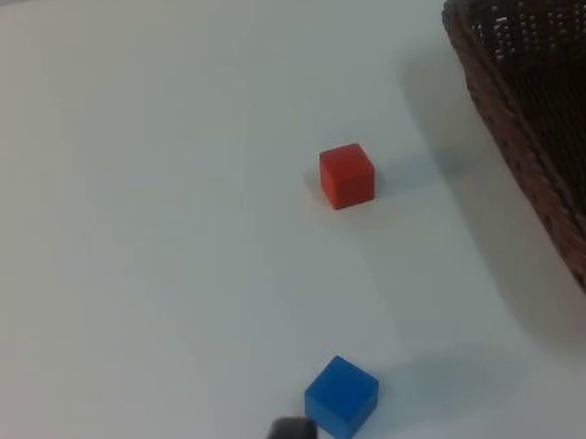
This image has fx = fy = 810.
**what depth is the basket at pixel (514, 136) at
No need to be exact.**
Somewhere near 49 centimeters.

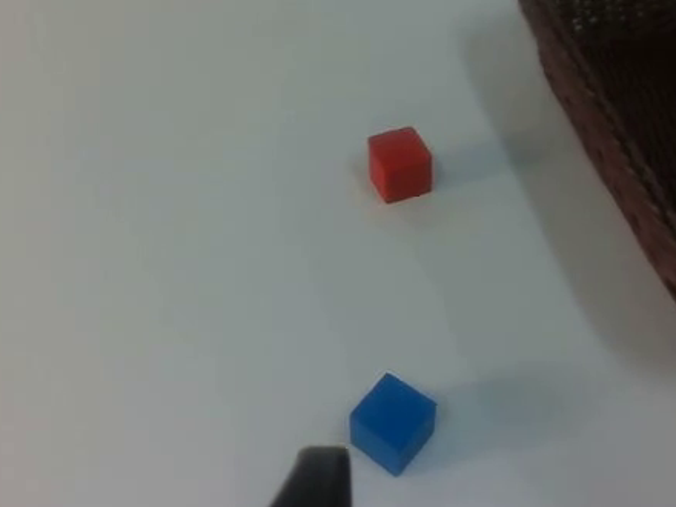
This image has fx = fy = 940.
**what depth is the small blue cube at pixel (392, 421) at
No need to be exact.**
Somewhere near 42 centimeters.

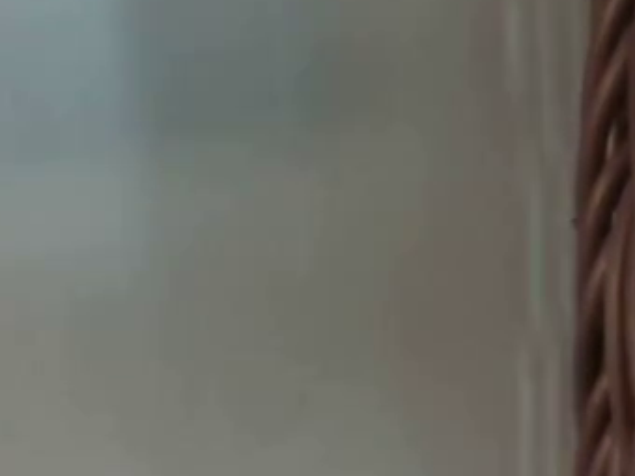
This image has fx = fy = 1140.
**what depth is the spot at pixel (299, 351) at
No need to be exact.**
Somewhere near 15 centimeters.

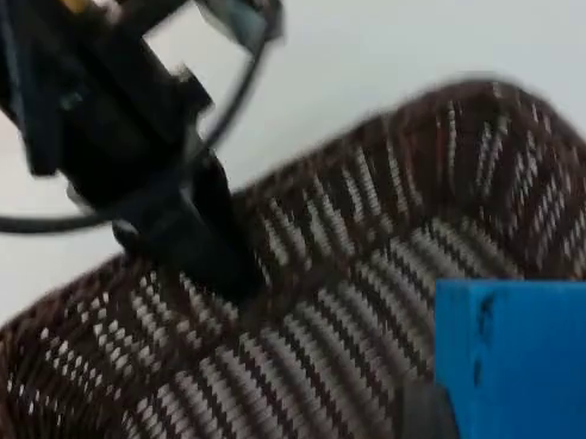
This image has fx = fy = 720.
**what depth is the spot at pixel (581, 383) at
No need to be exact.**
Somewhere near 8 centimeters.

